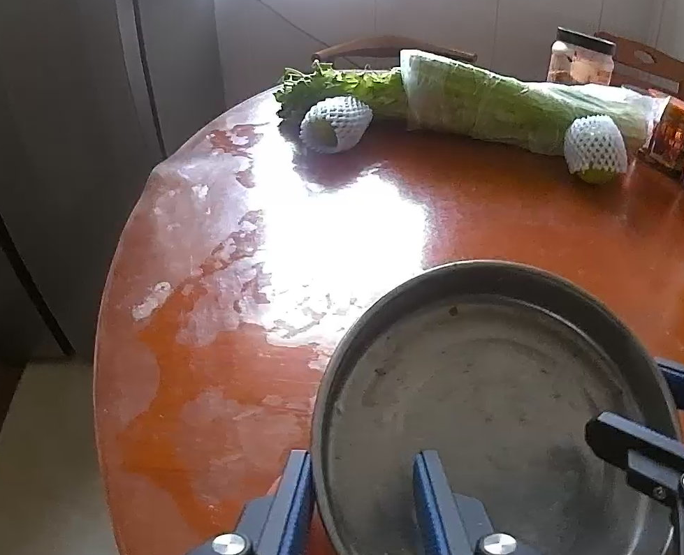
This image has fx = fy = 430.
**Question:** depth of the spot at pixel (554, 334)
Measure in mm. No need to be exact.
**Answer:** 158 mm

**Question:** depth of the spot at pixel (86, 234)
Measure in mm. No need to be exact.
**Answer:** 865 mm

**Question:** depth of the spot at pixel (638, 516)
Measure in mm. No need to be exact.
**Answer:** 110 mm

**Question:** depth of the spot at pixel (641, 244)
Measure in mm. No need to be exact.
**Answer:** 292 mm

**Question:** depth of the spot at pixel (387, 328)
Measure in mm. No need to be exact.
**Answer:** 155 mm

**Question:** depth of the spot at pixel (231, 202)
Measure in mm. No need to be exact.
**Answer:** 329 mm

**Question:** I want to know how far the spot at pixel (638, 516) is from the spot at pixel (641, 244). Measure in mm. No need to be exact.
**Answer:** 257 mm

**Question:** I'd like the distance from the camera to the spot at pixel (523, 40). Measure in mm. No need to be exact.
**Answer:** 1198 mm

